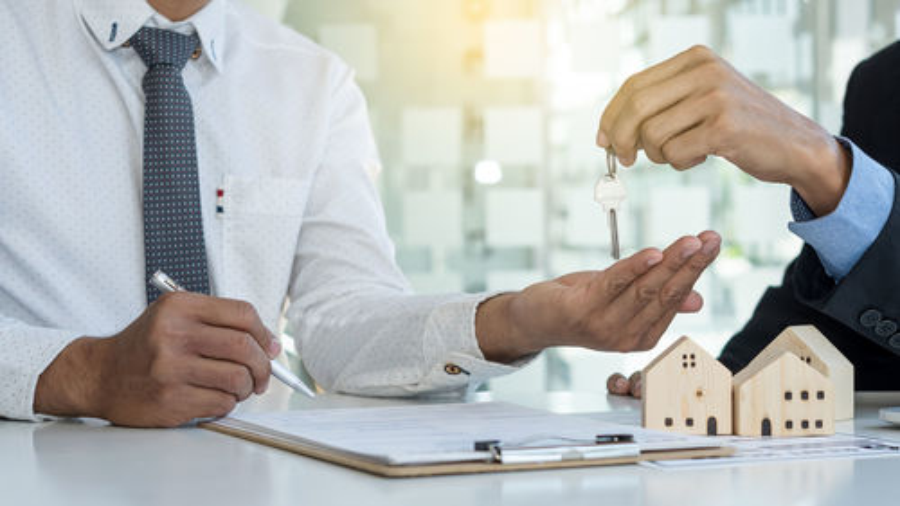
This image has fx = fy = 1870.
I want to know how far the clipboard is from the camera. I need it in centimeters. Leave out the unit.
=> 94.4
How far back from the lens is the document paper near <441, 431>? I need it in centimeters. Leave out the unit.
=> 103.8
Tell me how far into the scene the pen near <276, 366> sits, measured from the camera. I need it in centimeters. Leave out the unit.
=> 119.9
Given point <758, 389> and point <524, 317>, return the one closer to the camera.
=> point <758, 389>
